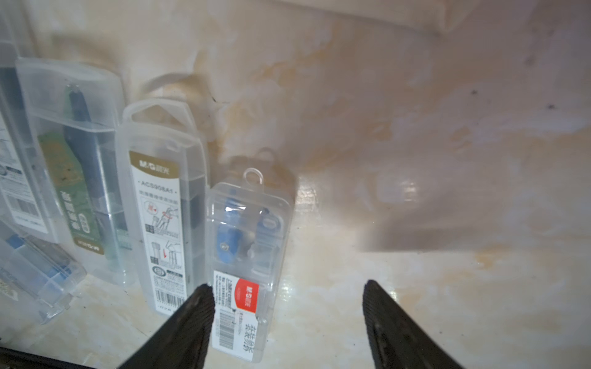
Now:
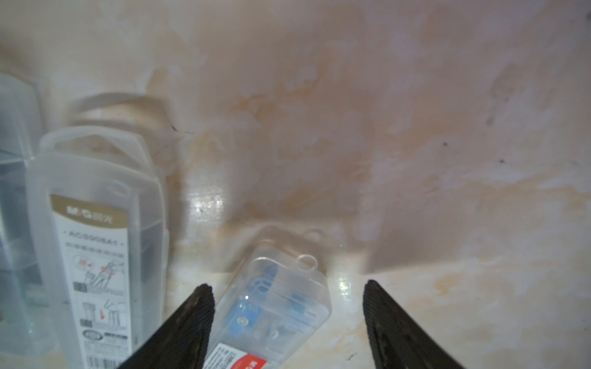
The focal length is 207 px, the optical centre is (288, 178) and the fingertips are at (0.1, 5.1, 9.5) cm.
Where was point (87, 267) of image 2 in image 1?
[153, 211]
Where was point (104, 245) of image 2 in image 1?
[164, 192]
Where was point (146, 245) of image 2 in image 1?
[193, 195]
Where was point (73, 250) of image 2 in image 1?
[144, 196]
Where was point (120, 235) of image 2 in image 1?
[174, 184]
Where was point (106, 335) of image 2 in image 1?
[168, 272]
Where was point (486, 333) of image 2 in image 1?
[548, 320]
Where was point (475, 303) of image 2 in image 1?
[530, 282]
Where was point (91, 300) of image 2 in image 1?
[157, 240]
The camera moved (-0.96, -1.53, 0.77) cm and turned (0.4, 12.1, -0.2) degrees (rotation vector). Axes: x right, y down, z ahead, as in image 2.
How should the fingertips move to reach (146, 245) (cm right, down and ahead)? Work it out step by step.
In image 1: (193, 195)
Lens distortion: small
Corrected for the turn = (193, 195) rotated by (-0.4, -12.1, 0.2) degrees = (133, 198)
Shift in y = 198 − 245 = -47 px
Pixels from centre = 198 − 178 = 20 px
Depth = (focal length × move down − pixels from centre × move ahead) / shift = (207 × (-1.53) − 20 × 0.77) / (-47) = (-316.71 − 15.4) / (-47) = -332.11 / (-47) = 7.1 cm
Right of the camera = (x − centre x) × depth / focal length = (146 − 288) × 7.1 / 207 = -4.9 cm
Down from the camera = (y − centre y) × depth / focal length = (245 − 178) × 7.1 / 207 = 2.3 cm
Offset = (right, down, depth) − fingertips = (-4.9, 2.3, 7.1) − (0.1, 5.1, 9.5) = (-5.0, -2.8, -2.4) cm
If I closed now, would that point be between the fingertips? no
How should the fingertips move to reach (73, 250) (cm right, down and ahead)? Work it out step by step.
In image 1: (144, 196)
Lens distortion: small
Corrected for the turn = (144, 196) rotated by (-0.4, -12.1, 0.2) degrees = (66, 201)
Shift in y = 201 − 250 = -49 px
Pixels from centre = 201 − 178 = 23 px
Depth = (focal length × move down − pixels from centre × move ahead) / shift = (207 × (-1.53) − 23 × 0.77) / (-49) = (-316.71 − 17.71) / (-49) = -334.42 / (-49) = 6.8 cm
Right of the camera ≈ -7.1 cm
Down from the camera ≈ 2.2 cm
Offset = (right, down, depth) − fingertips = (-7.1, 2.2, 6.8) − (0.1, 5.1, 9.5) = (-7.2, -2.9, -2.7) cm
If I closed now, would that point be between the fingertips? no
